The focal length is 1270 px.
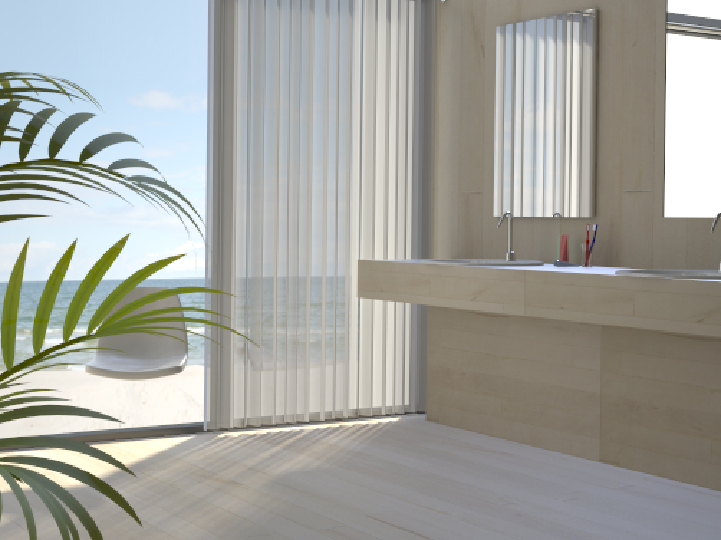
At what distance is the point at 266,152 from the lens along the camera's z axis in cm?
570

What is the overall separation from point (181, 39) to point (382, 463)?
11.6m

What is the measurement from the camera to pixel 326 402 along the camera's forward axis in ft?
19.4

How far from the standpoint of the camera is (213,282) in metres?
5.56

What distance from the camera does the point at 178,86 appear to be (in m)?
15.8

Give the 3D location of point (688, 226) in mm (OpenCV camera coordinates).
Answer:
(1256, -168, 4845)

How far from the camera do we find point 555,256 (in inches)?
216

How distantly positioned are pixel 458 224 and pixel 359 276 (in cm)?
59

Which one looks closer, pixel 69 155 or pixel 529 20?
pixel 529 20

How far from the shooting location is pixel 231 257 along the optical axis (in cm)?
560

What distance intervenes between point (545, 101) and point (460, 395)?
1405 millimetres

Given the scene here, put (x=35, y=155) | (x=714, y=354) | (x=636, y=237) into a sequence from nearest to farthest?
(x=714, y=354)
(x=636, y=237)
(x=35, y=155)

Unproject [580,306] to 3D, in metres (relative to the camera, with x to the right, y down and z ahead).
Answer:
(0.80, 0.13, 4.58)

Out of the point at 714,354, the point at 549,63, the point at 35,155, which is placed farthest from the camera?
the point at 35,155

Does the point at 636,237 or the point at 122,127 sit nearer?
the point at 636,237

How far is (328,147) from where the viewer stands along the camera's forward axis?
19.2 feet

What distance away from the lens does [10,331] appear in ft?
4.57

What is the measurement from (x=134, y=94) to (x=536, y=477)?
1175cm

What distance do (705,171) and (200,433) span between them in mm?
2460

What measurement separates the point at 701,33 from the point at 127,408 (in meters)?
12.0

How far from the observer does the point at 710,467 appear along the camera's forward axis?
15.1ft

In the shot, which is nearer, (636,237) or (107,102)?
(636,237)

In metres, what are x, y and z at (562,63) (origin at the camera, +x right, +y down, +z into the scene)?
(0.86, -0.88, 5.41)
